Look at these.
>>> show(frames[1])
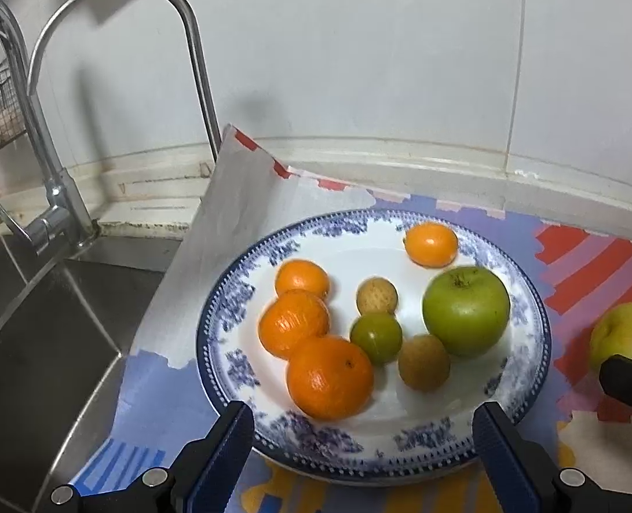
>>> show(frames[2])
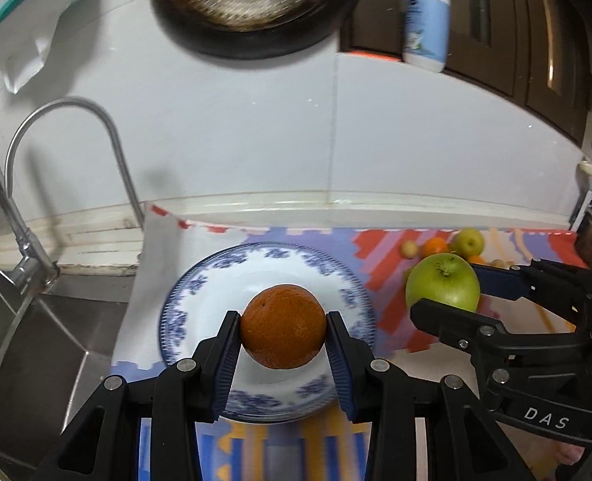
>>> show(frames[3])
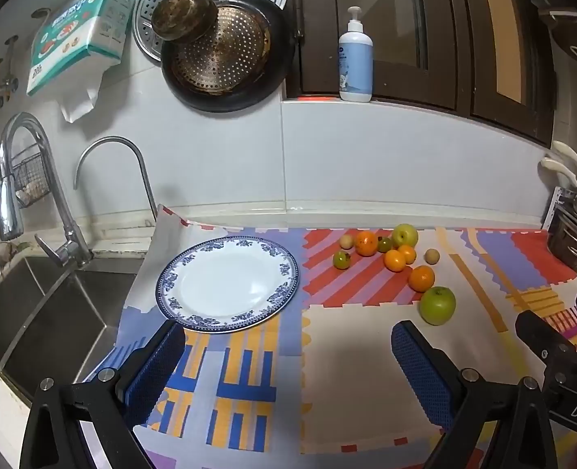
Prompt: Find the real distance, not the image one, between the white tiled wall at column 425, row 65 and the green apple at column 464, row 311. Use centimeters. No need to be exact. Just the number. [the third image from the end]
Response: 21

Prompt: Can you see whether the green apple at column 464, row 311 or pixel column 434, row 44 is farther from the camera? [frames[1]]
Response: pixel column 434, row 44

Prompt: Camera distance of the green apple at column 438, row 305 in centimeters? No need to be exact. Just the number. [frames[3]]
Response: 25

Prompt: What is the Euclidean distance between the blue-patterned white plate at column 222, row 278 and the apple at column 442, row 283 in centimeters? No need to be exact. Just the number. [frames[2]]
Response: 23

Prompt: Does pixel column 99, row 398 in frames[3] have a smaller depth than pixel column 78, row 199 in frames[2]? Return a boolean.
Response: true

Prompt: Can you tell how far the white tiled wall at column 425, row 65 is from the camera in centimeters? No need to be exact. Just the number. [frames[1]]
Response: 25

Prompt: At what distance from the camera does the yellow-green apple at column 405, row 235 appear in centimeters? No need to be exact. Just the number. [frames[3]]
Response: 40

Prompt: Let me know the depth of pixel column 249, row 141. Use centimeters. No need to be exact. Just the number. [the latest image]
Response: 41

